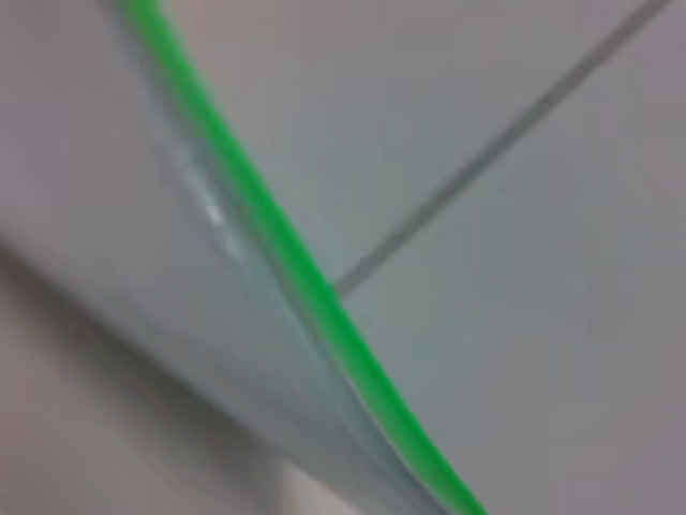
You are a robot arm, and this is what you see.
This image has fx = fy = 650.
Based on this photo, what's the distance between pixel (457, 191) and pixel (492, 76)? Give it in metres.
Answer:
0.055 m
how far is pixel (641, 24) from pixel (481, 186) in real life
Give it in metres.
Answer:
0.095 m
Let me know the depth of pixel (552, 112). Give it in metres.
Answer:
0.298 m
How far away from the viewer does pixel (492, 76) sit? Give it in metres.
Answer:
0.305 m
Does pixel (457, 191) lie beyond 0.2 m of the camera?
Answer:
yes
Estimate depth: pixel (481, 186). Give it in metres.
Answer:
0.313 m
What distance is pixel (641, 24) from the camera at? Give it in metres.
Answer:
0.280 m
